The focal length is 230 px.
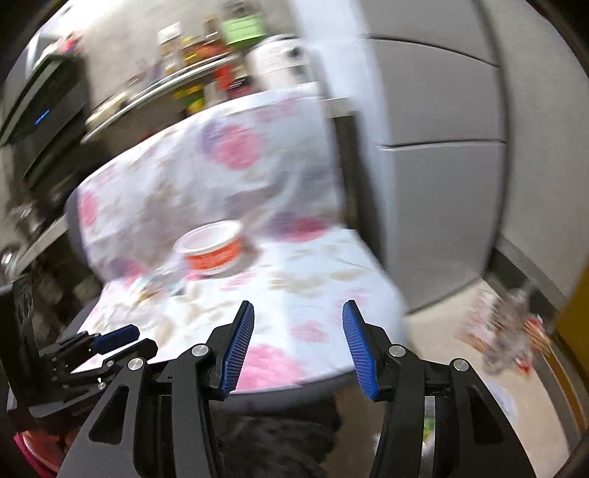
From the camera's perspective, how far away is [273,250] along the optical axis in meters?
0.49

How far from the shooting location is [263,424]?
21.6 centimetres

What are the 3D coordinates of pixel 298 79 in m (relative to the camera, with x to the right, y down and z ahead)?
(0.005, -0.547, 0.576)

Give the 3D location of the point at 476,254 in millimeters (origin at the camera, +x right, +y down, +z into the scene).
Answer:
(678, 16, 660)

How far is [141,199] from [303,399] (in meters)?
0.54

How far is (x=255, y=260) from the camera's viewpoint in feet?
1.55

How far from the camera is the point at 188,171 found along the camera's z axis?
454 millimetres

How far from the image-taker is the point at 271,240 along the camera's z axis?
53.6 centimetres

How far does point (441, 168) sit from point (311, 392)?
1.858 ft

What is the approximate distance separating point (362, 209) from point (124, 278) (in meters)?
0.78

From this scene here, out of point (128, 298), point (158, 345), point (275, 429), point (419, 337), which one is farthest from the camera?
point (419, 337)

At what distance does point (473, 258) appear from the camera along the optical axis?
66.9cm

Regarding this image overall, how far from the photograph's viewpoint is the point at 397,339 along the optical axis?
242mm

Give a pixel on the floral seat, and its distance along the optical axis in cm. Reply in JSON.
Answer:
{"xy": [313, 294], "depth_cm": 33.5}

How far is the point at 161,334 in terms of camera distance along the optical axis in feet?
1.03

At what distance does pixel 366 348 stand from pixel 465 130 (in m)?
0.64

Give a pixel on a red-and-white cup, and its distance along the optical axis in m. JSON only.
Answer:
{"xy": [212, 250], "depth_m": 0.408}

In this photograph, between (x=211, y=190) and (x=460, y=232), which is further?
(x=460, y=232)

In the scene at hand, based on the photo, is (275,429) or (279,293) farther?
(279,293)
